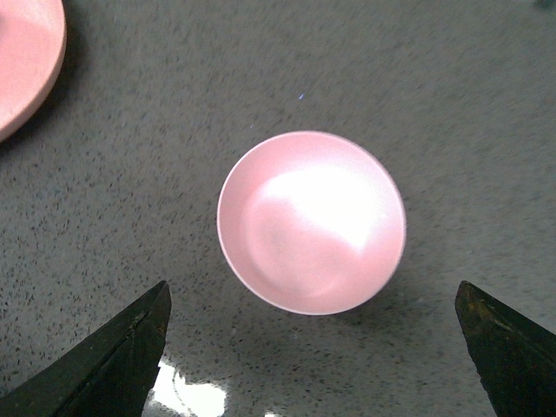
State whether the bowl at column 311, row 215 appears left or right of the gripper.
right
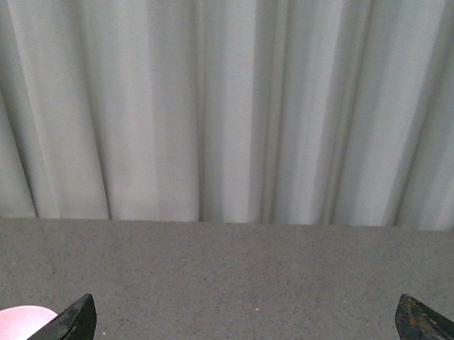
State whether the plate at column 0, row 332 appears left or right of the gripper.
left
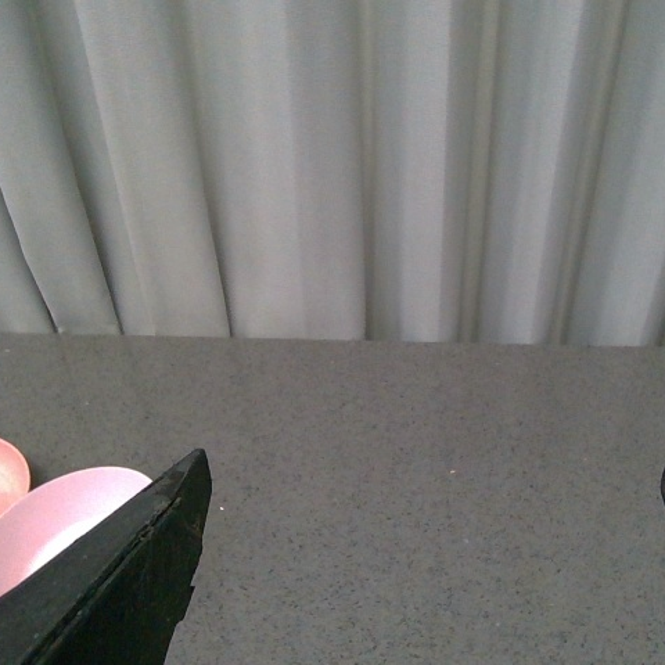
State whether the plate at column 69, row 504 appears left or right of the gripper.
left
